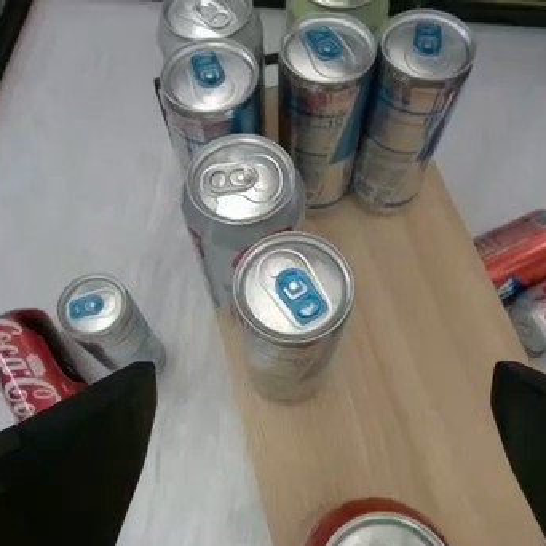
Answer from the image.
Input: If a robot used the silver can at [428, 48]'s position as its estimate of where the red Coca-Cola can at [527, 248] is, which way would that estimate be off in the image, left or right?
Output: Left
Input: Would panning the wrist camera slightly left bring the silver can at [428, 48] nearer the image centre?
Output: No
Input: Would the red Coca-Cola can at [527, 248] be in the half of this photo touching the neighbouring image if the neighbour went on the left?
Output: No
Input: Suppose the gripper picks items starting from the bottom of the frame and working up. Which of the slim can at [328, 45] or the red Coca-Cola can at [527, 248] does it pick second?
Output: The slim can
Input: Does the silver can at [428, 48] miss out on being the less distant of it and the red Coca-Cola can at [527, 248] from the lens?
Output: No
